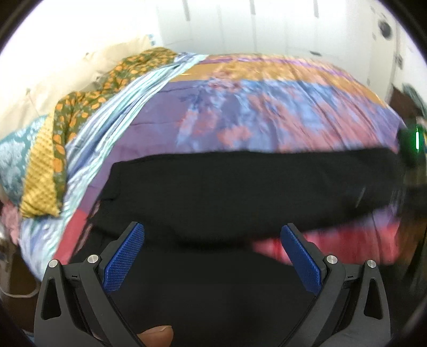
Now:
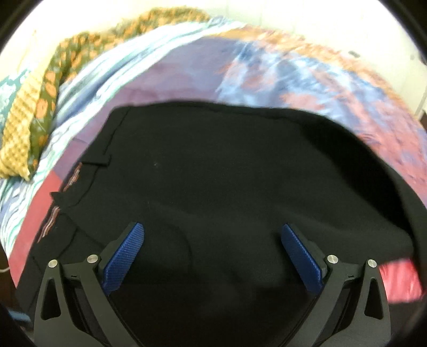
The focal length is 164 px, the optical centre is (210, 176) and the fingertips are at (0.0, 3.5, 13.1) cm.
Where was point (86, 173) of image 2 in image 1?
[104, 207]
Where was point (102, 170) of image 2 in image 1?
[114, 203]
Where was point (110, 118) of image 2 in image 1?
[112, 170]
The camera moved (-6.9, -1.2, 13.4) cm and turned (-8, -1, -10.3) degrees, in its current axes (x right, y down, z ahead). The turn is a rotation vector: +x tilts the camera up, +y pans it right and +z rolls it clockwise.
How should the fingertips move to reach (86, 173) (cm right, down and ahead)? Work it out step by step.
Same point in image 1: (104, 207)
Lens distortion: too large to triangulate
Depth ≈ 14.4 cm
Right of the camera ≈ -13.8 cm
Down from the camera ≈ -0.3 cm
Offset = (right, down, depth) - fingertips = (-13.8, -0.3, 14.4) - (0.0, 3.5, 13.1) = (-13.8, -3.8, 1.3) cm
Between the fingers? no
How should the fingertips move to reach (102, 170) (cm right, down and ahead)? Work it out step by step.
Same point in image 1: (114, 203)
Lens distortion: too large to triangulate
Depth ≈ 14.5 cm
Right of the camera ≈ -11.3 cm
Down from the camera ≈ -0.6 cm
Offset = (right, down, depth) - fingertips = (-11.3, -0.6, 14.5) - (0.0, 3.5, 13.1) = (-11.3, -4.1, 1.4) cm
Between the fingers? no
